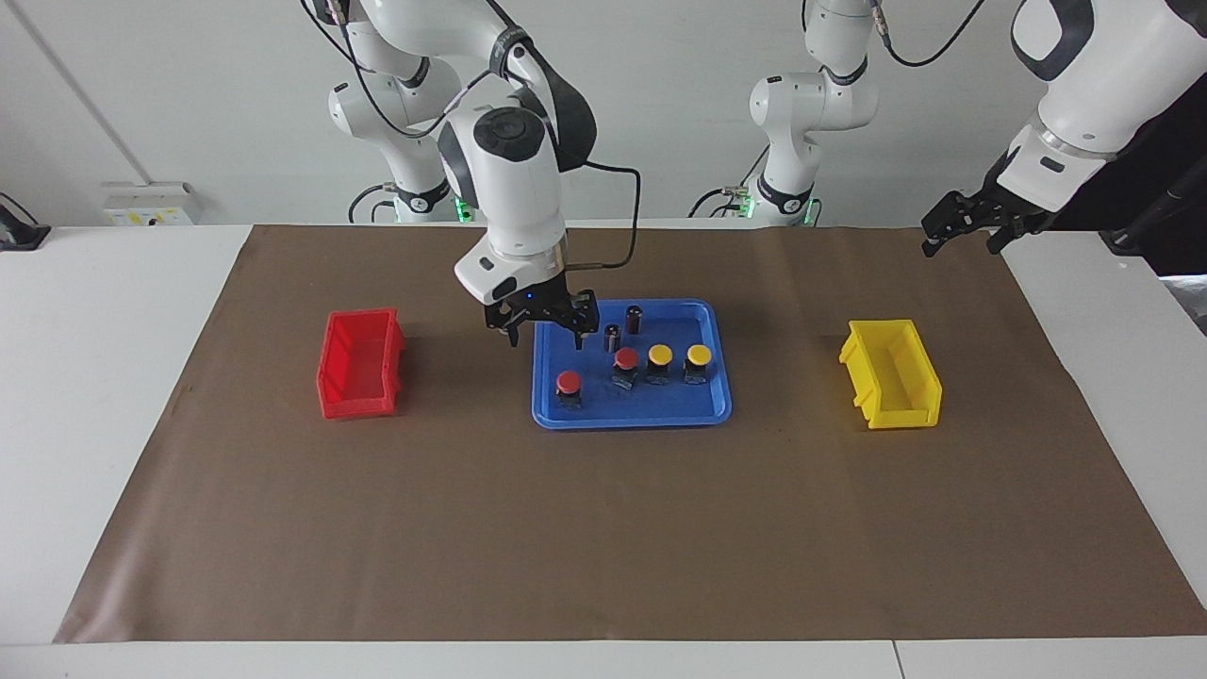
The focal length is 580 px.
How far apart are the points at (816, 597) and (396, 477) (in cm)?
64.9
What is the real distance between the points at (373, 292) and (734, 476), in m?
0.754
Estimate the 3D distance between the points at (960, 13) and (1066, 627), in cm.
147.4
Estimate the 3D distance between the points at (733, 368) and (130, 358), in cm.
106.9
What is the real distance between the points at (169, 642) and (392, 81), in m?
0.953
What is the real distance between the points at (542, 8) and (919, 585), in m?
1.493
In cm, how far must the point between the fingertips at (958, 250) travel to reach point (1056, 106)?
23.4
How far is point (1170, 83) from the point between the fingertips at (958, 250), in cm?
29.4
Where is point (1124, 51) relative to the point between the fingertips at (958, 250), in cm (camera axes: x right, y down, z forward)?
-2.5, -12.8, -27.3
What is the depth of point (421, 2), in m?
0.667
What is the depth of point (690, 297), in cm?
110.5
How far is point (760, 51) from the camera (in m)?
1.591
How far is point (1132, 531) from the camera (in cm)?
88.9
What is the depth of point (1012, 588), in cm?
83.2
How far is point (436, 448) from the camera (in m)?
0.942
